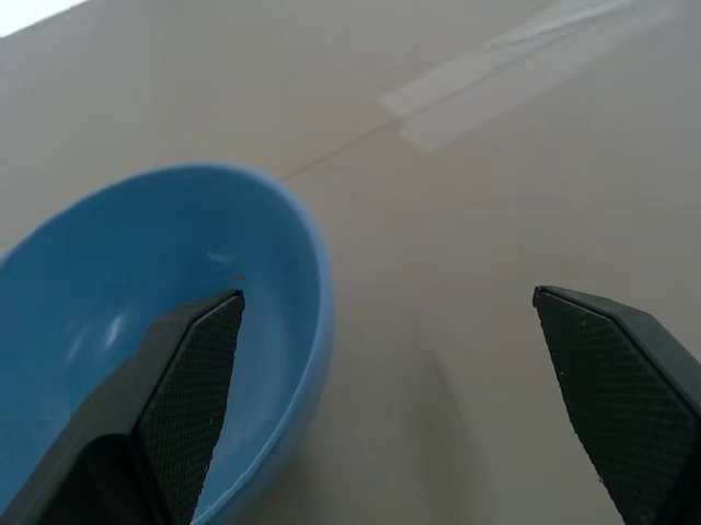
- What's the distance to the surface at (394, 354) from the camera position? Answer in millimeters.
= 168
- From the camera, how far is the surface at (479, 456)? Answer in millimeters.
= 137
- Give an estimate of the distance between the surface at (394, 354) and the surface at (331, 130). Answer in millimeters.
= 162
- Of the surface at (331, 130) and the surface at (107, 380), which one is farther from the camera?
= surface at (331, 130)
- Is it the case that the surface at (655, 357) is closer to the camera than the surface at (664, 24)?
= Yes
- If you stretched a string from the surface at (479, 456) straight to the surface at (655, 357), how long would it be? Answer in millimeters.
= 86
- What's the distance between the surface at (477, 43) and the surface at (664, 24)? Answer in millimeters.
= 109
